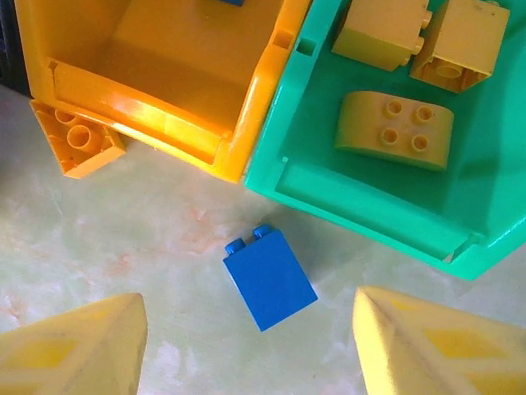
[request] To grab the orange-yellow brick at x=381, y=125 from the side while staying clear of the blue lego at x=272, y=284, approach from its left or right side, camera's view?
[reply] Right
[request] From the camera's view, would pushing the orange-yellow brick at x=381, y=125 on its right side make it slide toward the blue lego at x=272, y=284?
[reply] Yes
